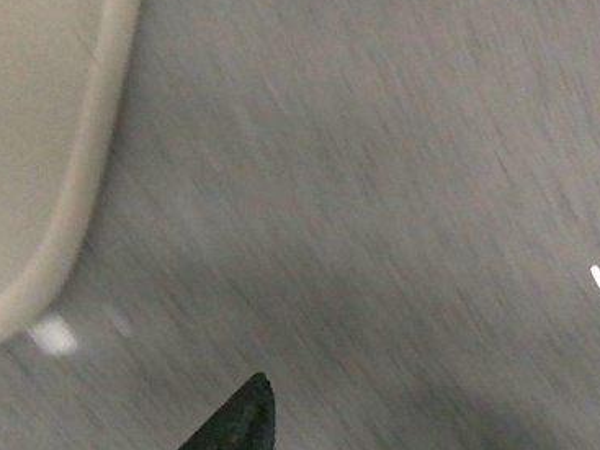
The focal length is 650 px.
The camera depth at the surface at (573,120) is 11 inches.
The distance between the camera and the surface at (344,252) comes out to 10 inches.
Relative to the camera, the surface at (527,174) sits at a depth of 11 inches.
